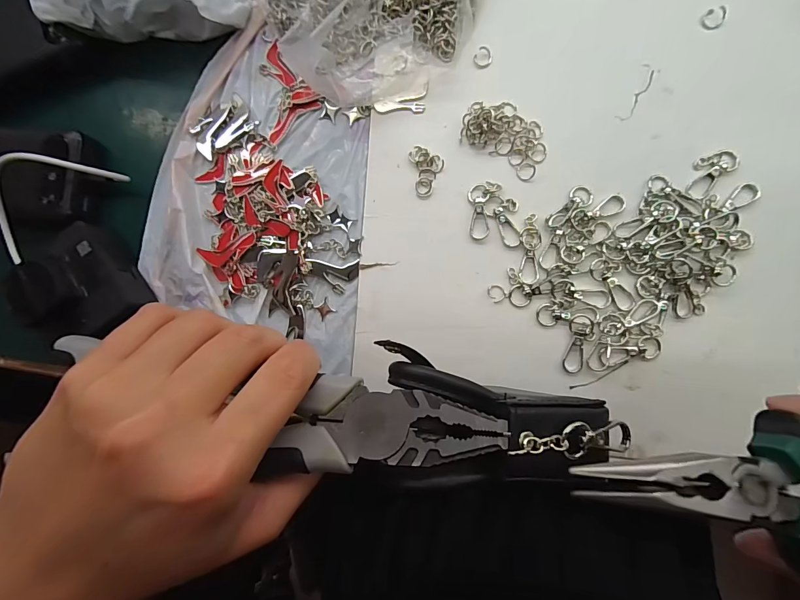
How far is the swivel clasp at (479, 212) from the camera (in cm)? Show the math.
Edges: (478, 184), (478, 241)
Real size ≈ 4.0 cm
Size in the image = 241 - 184 = 57 px
Focal length ≈ 380 px
Distance from the camera = focal length * real size / size in the image = 380 * 4.0 / 57 = 26.7 cm
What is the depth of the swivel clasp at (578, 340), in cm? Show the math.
Edges: (583, 314), (573, 374)
Real size ≈ 4.1 cm
Size in the image = sqrt((583 - 573)^2 + (374 - 314)^2) = 61 px
Distance from the camera = focal length * real size / size in the image = 380 * 4.1 / 61 = 25.5 cm
